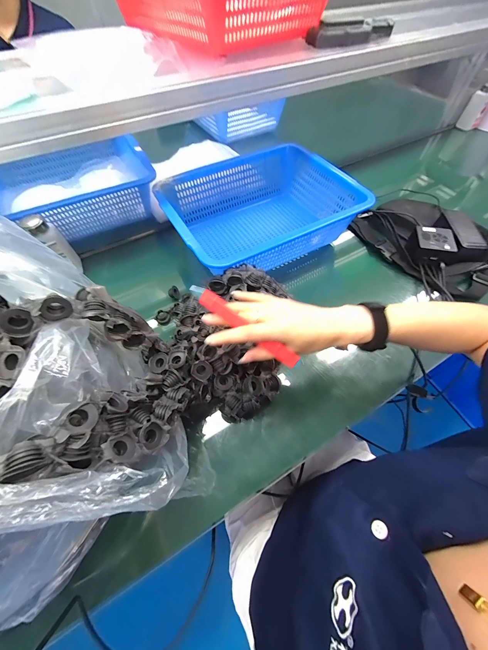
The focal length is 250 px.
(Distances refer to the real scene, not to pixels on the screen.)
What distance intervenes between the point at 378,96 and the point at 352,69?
3.156 ft

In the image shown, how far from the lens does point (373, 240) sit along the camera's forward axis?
23.72 inches

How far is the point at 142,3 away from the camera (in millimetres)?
432

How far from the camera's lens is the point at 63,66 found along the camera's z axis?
430 mm

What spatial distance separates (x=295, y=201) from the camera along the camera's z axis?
2.272 ft

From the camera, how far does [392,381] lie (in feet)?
1.453

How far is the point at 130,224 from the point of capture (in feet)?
2.102

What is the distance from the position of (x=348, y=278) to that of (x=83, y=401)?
2.330 ft

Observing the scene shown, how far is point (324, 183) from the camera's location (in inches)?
23.72

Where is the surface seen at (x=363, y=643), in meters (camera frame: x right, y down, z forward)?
(0.067, 0.177, 0.141)

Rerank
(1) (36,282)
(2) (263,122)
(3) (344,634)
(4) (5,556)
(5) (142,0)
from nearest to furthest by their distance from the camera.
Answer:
(3) (344,634), (4) (5,556), (1) (36,282), (5) (142,0), (2) (263,122)

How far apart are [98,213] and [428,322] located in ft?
2.240

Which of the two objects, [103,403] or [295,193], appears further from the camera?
[295,193]

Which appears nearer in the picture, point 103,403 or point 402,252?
point 103,403

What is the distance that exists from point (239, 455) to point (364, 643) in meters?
0.247

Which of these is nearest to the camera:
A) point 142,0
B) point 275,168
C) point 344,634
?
point 344,634

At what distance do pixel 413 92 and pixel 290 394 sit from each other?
1477 mm

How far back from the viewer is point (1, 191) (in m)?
0.632

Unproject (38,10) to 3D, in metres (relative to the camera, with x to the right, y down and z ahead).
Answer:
(-0.604, -0.925, 0.746)

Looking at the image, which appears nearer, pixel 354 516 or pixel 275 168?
pixel 354 516

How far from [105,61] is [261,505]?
827mm

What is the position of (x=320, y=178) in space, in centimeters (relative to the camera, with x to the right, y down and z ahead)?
(18.3, -35.1, 60.9)

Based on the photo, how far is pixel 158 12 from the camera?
0.418 meters
